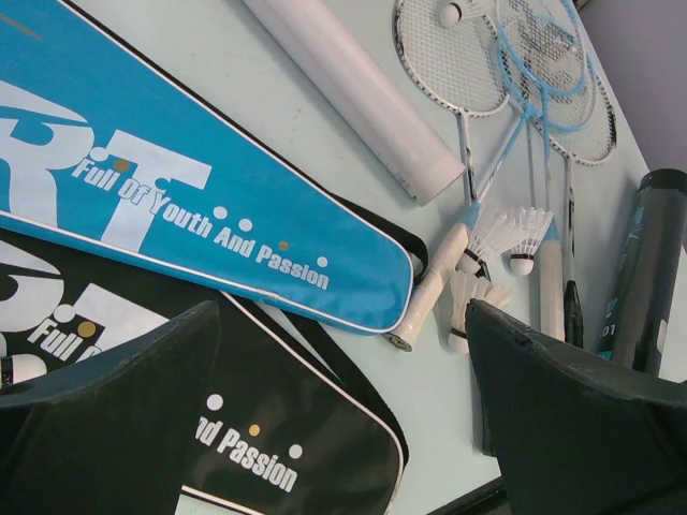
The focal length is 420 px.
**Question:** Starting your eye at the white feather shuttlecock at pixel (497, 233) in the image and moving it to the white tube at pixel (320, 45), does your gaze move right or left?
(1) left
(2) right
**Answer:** (1) left

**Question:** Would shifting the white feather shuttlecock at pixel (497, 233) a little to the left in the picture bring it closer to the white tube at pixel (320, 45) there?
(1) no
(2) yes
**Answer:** (2) yes

